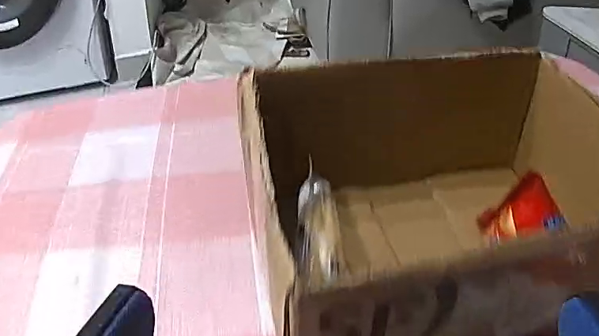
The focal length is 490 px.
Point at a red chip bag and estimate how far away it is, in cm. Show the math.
Location: (525, 207)
Endpoints: (483, 234), (552, 195)
Span in the image = sqrt((552 - 483)^2 + (234 - 195)^2) = 79 px
Physical span ≈ 6.3 cm
Depth = focal length * physical span / span in the image = 490 * 6.3 / 79 = 39.1 cm
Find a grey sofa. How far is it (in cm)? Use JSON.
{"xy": [424, 16], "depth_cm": 191.1}
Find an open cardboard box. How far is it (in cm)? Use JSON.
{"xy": [597, 224], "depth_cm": 22.1}
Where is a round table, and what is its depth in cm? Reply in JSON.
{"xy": [69, 253], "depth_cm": 34.5}
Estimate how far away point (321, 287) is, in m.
0.194
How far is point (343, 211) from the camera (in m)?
0.397
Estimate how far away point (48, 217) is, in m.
0.376
